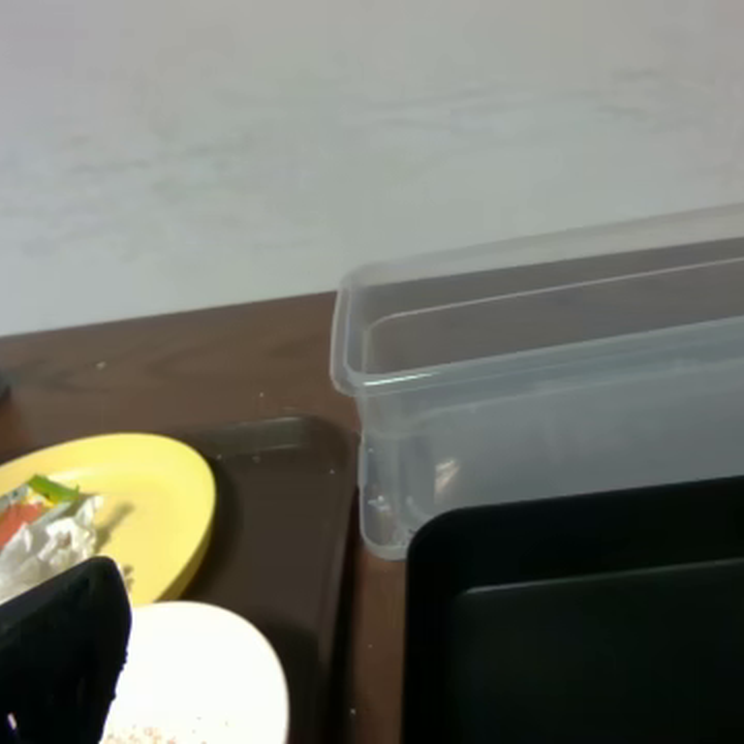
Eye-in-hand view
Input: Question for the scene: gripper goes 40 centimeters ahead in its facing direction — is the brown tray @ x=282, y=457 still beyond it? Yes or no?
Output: No
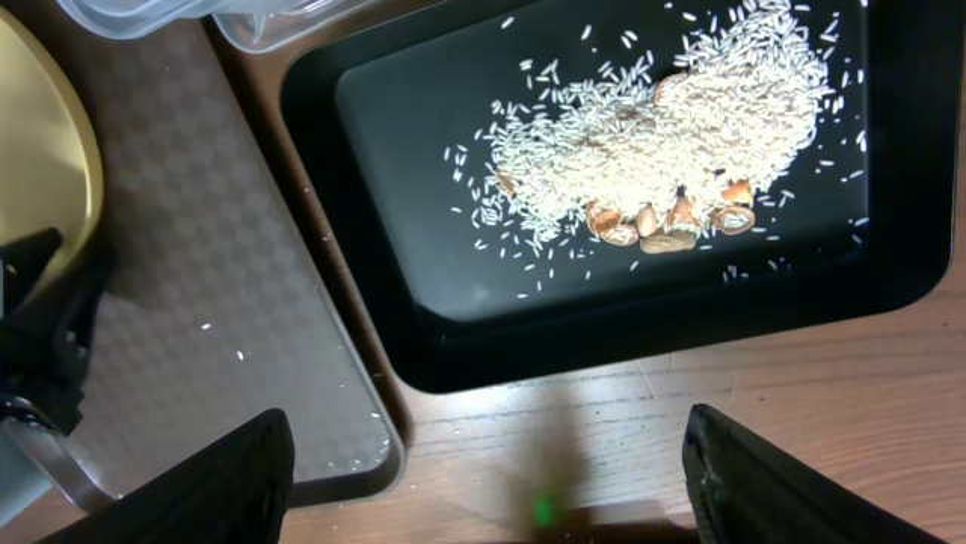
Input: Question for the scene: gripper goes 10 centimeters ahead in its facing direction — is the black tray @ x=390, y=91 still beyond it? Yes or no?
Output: Yes
